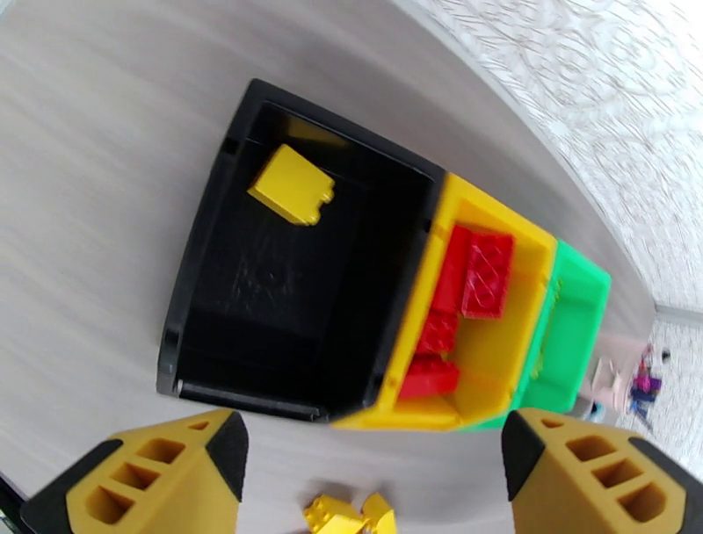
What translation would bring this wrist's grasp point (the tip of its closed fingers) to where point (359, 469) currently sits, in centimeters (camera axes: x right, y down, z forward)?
(-0.5, 14.0, 20.3)

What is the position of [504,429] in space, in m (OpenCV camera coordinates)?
(0.041, 0.049, 0.093)

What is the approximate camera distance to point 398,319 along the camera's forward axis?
0.651 ft

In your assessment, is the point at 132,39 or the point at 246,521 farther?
the point at 246,521

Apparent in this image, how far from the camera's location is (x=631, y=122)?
0.276 m

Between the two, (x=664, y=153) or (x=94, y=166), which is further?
(x=664, y=153)

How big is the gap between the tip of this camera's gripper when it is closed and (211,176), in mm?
124

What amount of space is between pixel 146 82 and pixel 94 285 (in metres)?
0.137

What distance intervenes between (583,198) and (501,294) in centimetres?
26.1

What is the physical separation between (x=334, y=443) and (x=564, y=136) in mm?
394

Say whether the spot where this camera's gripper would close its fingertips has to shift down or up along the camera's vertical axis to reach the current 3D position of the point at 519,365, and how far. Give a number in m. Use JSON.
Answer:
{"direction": "down", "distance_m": 0.030}

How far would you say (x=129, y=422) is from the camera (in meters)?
0.201

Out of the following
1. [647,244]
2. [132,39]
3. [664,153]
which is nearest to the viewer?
[132,39]

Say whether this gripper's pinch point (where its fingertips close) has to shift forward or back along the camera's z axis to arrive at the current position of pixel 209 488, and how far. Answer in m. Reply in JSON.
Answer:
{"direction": "back", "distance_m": 0.024}

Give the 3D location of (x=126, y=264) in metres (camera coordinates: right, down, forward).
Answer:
(-0.150, 0.003, 0.197)

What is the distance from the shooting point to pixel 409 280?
199mm

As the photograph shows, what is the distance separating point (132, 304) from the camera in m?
0.201

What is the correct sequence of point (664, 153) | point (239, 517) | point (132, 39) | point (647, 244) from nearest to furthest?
point (132, 39)
point (239, 517)
point (664, 153)
point (647, 244)

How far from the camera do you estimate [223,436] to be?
78 millimetres

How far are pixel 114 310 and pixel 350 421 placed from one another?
17.0 cm

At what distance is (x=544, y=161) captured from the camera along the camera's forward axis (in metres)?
0.368

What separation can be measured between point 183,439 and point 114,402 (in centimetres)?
19.3

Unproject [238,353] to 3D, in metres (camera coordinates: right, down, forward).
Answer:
(-0.084, 0.063, 0.234)

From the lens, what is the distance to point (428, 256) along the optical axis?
20.1 centimetres

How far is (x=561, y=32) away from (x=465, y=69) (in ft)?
0.349

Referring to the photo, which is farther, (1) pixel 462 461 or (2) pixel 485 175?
(1) pixel 462 461

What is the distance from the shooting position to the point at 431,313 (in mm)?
276
